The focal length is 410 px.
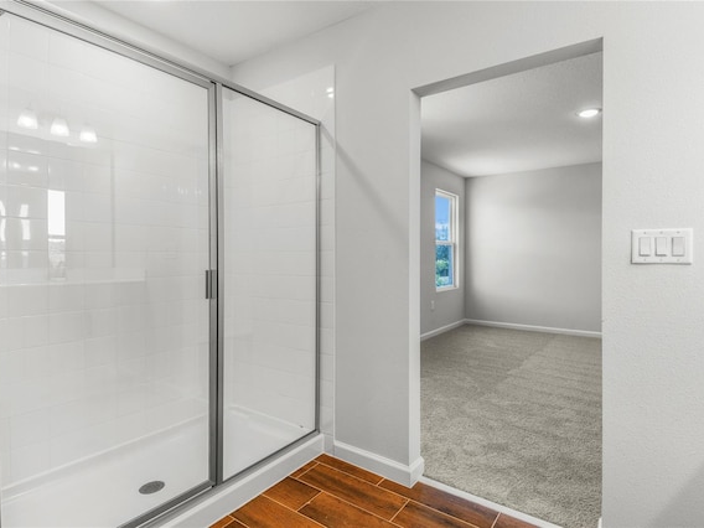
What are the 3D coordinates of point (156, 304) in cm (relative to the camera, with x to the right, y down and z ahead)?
(-104, 21, 217)

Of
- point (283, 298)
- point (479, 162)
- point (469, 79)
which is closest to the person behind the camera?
point (469, 79)

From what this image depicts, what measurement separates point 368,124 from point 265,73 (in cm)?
98

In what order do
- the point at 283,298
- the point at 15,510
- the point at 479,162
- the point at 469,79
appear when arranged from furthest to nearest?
the point at 479,162 → the point at 283,298 → the point at 469,79 → the point at 15,510

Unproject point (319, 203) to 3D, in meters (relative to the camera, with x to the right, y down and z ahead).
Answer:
(-0.19, -0.36, 2.42)

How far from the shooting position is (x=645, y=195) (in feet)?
4.91

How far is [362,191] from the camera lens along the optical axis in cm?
223

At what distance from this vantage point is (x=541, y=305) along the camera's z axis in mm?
6109

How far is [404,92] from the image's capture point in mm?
2076

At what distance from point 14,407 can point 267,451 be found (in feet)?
3.68

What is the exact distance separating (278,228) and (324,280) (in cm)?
40

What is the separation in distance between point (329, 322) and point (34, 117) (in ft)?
5.42

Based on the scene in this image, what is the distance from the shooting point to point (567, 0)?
164cm

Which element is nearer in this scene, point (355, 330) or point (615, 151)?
point (615, 151)

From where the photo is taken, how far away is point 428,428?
2.71 metres

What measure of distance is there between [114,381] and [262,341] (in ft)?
2.50

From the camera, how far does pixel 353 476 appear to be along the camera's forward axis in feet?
7.06

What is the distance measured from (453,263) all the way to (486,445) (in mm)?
4306

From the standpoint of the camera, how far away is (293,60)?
2.55 metres

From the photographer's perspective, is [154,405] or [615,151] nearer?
[615,151]

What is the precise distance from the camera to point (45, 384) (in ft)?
6.05

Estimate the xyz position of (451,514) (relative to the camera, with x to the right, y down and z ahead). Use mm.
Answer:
(453, 1139, 1836)

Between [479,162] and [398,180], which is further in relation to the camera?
[479,162]
